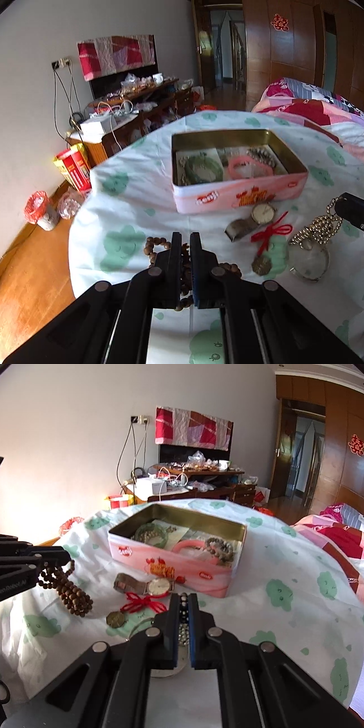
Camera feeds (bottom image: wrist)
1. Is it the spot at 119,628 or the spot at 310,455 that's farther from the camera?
the spot at 310,455
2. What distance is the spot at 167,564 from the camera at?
22.2 cm
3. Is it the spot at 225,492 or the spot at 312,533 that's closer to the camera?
the spot at 312,533
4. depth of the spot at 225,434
156.9 cm
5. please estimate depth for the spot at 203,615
9.2 cm
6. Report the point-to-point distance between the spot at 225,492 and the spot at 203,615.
169.6 cm
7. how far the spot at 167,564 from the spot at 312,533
54.5 cm
